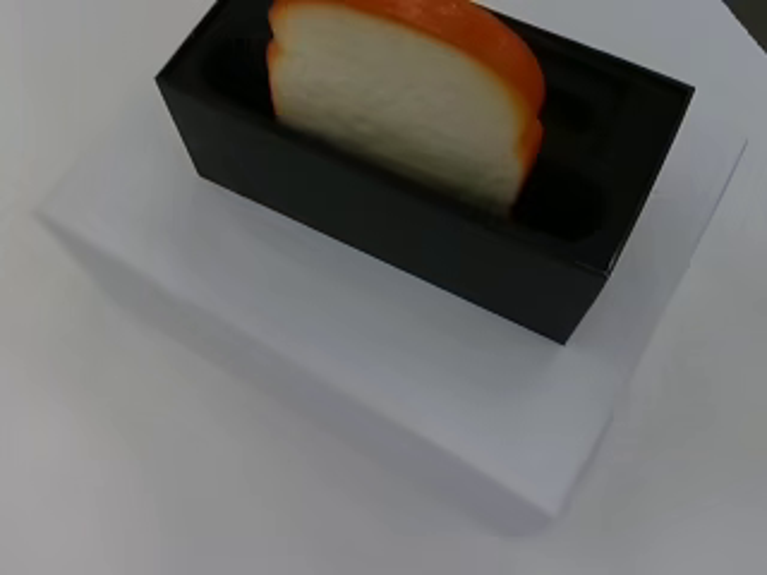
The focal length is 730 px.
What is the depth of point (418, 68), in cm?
23.9
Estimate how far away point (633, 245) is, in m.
0.334
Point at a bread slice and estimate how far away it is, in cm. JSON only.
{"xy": [425, 87], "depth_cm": 24.5}
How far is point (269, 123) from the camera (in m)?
0.287
